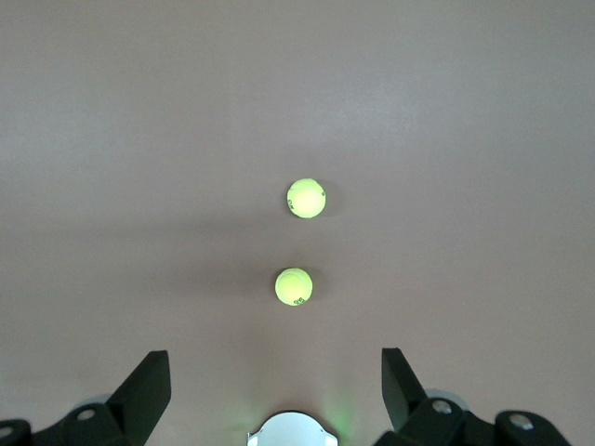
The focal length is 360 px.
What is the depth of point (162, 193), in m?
0.671
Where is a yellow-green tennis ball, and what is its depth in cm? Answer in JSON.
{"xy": [307, 197], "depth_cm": 60.2}
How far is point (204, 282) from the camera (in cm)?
70.3
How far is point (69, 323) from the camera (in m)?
0.733
